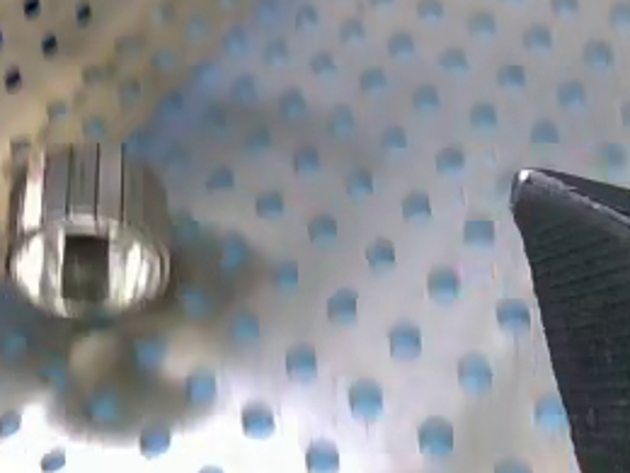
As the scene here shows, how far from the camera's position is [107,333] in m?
0.21

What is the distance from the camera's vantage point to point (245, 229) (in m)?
0.22

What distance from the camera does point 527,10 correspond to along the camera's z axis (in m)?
0.25

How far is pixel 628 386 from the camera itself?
90 mm

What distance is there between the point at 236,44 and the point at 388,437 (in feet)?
0.40

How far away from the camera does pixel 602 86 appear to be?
23.2cm

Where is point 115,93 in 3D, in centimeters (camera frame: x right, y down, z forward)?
(-5.5, -3.9, 25.6)

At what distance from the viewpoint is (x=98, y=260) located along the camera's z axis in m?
0.20

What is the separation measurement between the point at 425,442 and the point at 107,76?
13.4cm

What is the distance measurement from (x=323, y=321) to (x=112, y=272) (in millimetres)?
46

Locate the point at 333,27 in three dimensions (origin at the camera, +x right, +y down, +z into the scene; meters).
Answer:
(0.005, -0.056, 0.259)

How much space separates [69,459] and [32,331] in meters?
0.03

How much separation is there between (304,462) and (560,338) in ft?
0.31

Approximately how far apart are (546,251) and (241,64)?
163mm

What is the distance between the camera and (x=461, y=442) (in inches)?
7.32

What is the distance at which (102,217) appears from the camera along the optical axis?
18.9 centimetres

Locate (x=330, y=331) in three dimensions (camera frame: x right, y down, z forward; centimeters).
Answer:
(0.2, 1.9, 20.3)

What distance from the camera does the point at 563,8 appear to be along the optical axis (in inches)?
9.82
